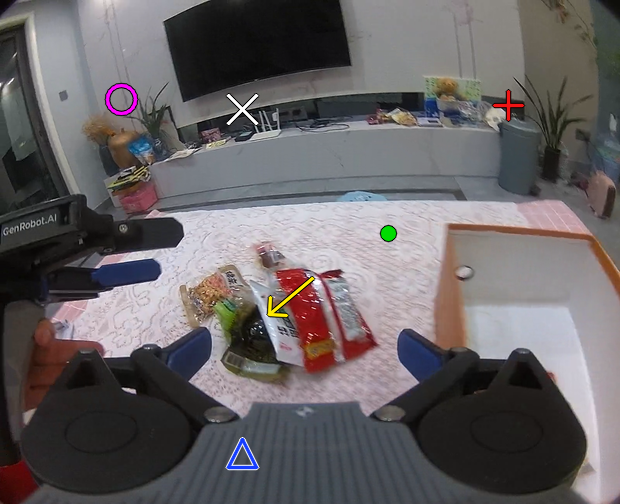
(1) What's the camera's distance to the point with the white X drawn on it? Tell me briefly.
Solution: It's about 1.790m away.
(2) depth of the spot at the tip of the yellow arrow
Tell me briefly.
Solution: About 0.320m from the camera.
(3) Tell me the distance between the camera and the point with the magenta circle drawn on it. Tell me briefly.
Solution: Its depth is about 1.823m.
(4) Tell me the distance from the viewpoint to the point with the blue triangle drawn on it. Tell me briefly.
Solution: 0.044m or so.
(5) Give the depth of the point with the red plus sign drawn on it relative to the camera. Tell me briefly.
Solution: Roughly 1.342m from the viewpoint.
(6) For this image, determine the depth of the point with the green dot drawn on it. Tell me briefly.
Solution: About 0.486m from the camera.
